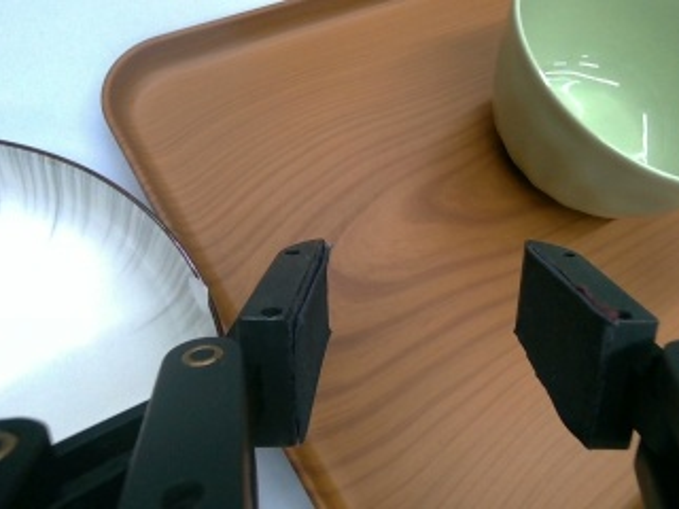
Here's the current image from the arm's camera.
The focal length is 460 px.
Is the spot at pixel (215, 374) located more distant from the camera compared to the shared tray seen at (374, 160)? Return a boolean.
false
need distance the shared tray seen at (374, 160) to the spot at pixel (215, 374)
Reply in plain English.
Between the shared tray seen at (374, 160) and the spot at pixel (215, 374), the distance is 15.3 centimetres.
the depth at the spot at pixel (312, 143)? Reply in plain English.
The spot at pixel (312, 143) has a depth from the camera of 20.3 centimetres.
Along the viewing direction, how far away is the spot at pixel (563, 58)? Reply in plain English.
From where the picture was taken, the spot at pixel (563, 58) is about 22.1 centimetres away.
